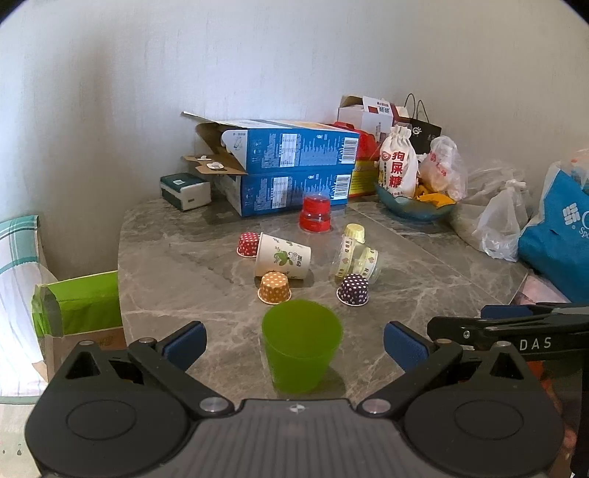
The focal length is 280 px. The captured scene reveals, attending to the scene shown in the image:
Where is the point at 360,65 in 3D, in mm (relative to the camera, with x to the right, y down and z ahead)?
(237, -704, 784)

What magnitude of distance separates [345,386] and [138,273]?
359mm

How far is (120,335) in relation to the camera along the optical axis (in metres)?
0.42

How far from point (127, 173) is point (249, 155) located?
366 mm

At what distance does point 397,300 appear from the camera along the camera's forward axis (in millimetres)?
397

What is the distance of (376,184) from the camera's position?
0.66 meters

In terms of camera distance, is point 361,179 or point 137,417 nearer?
point 137,417

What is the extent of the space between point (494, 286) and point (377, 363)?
1.128 feet

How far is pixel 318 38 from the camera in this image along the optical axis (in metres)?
0.66

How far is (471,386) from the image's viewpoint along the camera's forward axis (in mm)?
59

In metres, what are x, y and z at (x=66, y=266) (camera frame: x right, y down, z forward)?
(-0.674, 0.016, 0.603)

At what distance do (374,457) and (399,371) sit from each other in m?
0.28

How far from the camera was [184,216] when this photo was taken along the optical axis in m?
0.59

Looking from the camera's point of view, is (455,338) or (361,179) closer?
(455,338)

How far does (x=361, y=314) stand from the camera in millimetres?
371

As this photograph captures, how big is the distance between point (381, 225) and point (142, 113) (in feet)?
2.20

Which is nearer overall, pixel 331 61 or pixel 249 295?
pixel 249 295

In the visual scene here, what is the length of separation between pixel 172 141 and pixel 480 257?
0.83 m

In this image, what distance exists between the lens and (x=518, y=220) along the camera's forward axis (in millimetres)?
554

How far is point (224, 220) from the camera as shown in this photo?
1.936 feet

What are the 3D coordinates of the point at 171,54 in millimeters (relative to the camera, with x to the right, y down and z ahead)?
(-314, -529, 503)

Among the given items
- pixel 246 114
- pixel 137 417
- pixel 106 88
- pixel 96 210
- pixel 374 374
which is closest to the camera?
pixel 137 417

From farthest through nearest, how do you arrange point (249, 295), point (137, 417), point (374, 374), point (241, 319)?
point (249, 295), point (241, 319), point (374, 374), point (137, 417)
